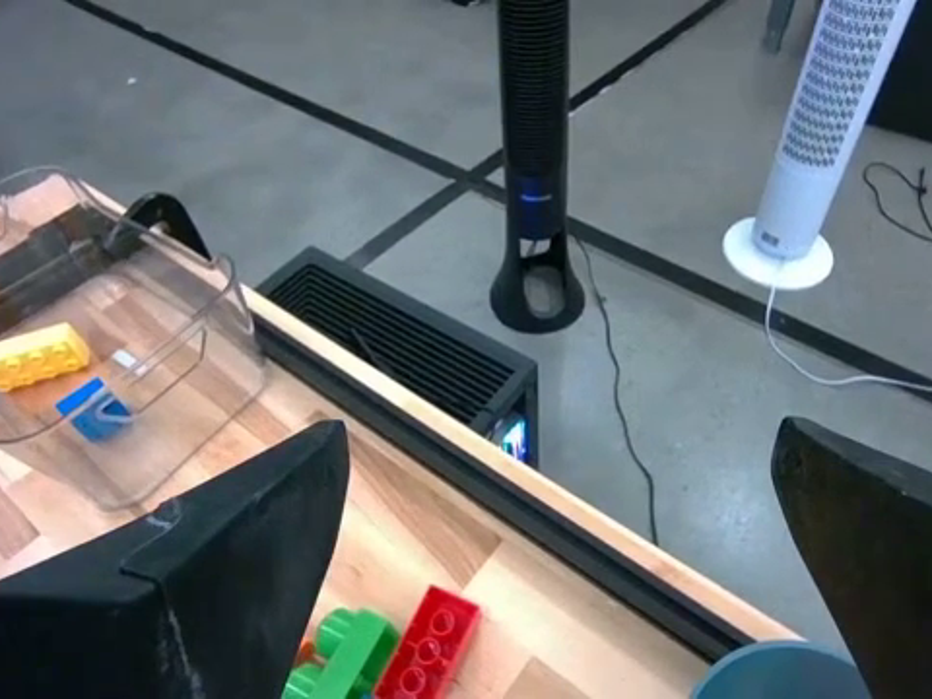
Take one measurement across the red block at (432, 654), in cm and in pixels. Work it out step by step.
True size ≈ 3.3 cm
Edge pixels: (402, 639), (457, 667)
Apparent size = sqrt((457 - 402)^2 + (667 - 639)^2) = 62 px
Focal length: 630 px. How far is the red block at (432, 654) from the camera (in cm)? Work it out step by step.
Distance from the camera = focal length * true size / apparent size = 630 * 3.3 / 62 = 33.5 cm
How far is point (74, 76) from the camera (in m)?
2.644
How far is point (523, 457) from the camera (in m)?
1.023
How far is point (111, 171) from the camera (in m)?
2.177
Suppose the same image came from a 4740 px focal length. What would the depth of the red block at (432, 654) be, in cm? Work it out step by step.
Distance from the camera = focal length * true size / apparent size = 4740 * 3.3 / 62 = 252.3 cm
